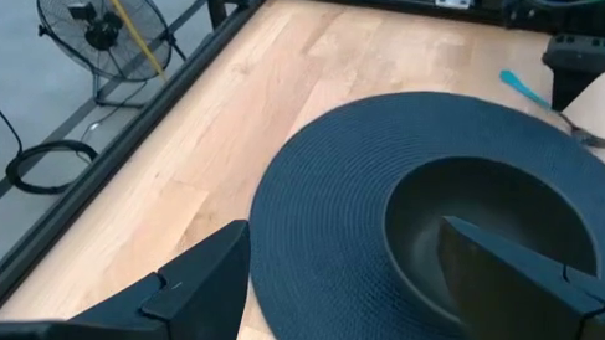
Input: How far laterally do the gripper fingers have to travel to be aligned with the bowl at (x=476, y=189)?
1. 13.6 cm to the left 2. 13.6 cm to the right
Output: 2
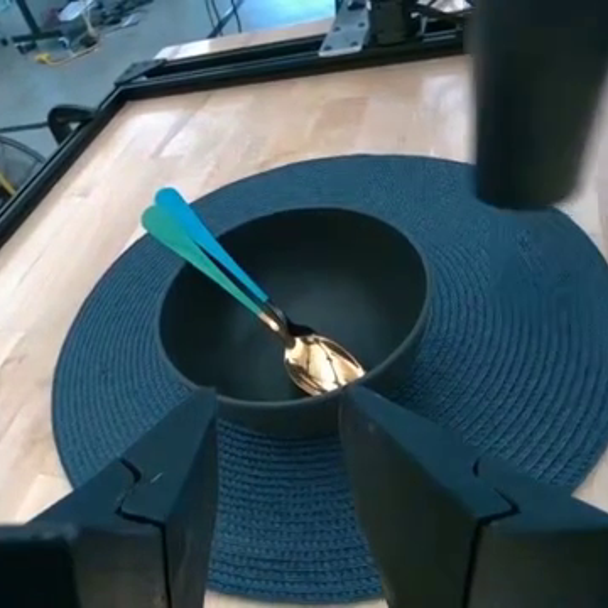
Input: How far laterally do the gripper fingers have to travel to be aligned with the green handle?
1. 5.1 cm to the right 2. 5.1 cm to the left
Output: 2
